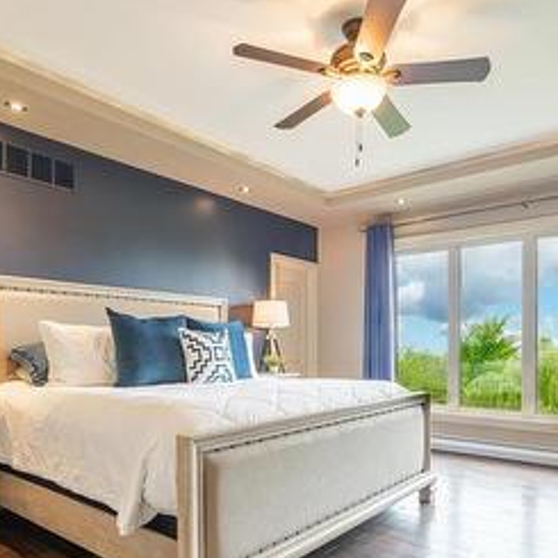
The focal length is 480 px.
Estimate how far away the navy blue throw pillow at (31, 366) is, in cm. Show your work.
Endpoints: (37, 341), (37, 385)
Physical size ≈ 27.1 cm
Size in pixels = 385 − 341 = 44 px
Distance = focal length × physical size ÷ size in pixels = 480 × 27.1 ÷ 44 = 295.6 cm
